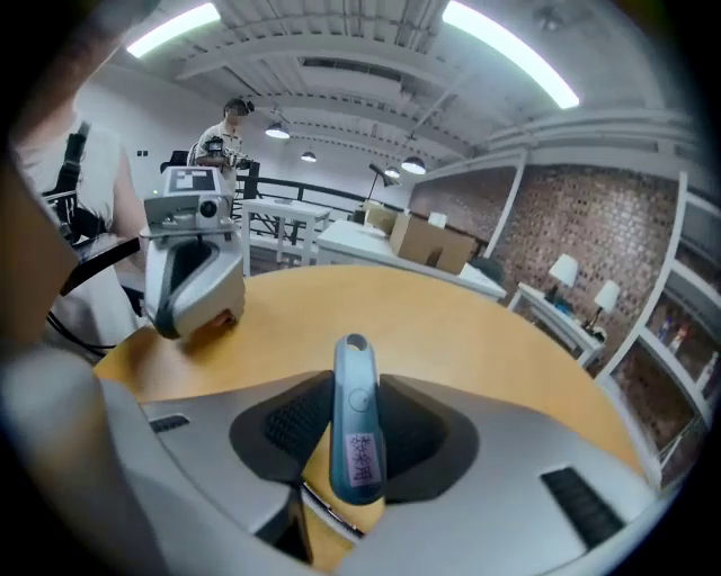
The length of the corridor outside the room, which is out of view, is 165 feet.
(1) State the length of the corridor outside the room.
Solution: The corridor outside the room is 165 feet long.
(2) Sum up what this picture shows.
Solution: A fisheye view shows a gripper holding a blue-grey object above a wooden table in a large room with a brick wall.
(3) From the camera's viewpoint, is the spot located at [356, 419] closer in than the surface at [309, 155]? Yes or no?
Solution: yes
(4) Checking: how far is the surface at [464, 245] from my camera right now? Roughly is fine.
Solution: approximately 524 millimetres
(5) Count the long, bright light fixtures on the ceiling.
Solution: There are two long, bright light fixtures on the ceiling.
(6) What depth would a depth sensor at the camera report for the surface at [506, 277]? Roughly is fine.
Solution: approximately 1842 millimetres
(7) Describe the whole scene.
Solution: A gripper holds a blue-grey object with a pink label over a round-edged wooden table, while another gripper device is at the left near a person in a light top. Behind the table are white tables, a brown box, lamps and another person standing at the back. The room has a white ceiling with exposed beams and a brick wall on the right.
